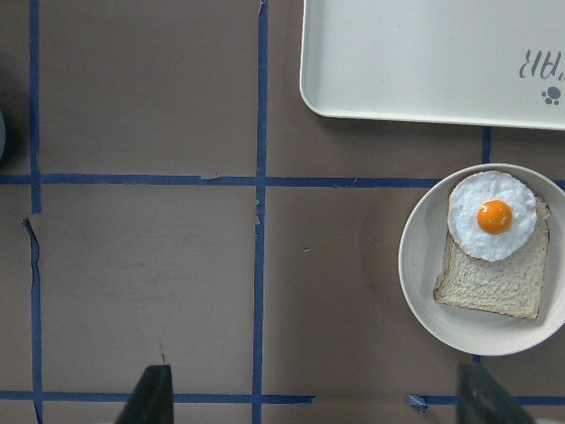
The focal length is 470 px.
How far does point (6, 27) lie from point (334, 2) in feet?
1.15

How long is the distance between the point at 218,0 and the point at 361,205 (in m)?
0.27

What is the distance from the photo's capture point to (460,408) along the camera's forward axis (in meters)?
0.15

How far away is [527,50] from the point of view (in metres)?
0.50

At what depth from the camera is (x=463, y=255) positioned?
19.42 inches

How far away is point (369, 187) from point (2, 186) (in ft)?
1.30

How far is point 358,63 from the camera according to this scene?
0.49m

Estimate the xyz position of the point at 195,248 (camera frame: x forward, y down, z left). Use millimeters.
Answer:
(508, 40, 95)

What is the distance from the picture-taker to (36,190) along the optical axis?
50.1 cm

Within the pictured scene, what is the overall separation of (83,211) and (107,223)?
2.9 cm

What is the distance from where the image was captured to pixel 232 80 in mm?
496

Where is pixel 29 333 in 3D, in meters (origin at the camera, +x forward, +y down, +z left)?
(0.511, 0.134, 0.279)

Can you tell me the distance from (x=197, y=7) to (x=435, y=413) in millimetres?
513

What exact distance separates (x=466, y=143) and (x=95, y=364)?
0.47 meters

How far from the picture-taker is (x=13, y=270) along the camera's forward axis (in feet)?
1.66

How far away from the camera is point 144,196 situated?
0.50 meters

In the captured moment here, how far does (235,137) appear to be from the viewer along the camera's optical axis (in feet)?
1.64

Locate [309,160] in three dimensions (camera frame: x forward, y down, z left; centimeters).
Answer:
(50.3, -5.6, -2.9)
